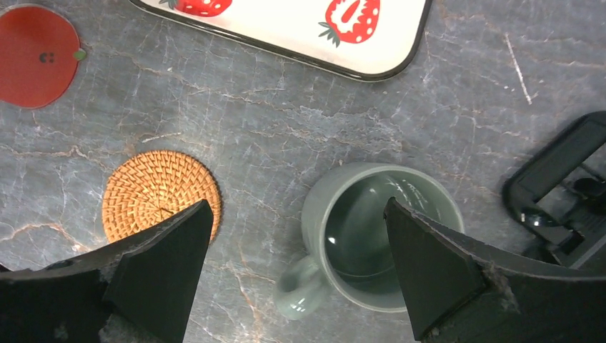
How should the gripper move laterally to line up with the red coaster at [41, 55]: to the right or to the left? left
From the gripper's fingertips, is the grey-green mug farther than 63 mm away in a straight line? yes
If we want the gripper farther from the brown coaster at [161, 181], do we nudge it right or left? right
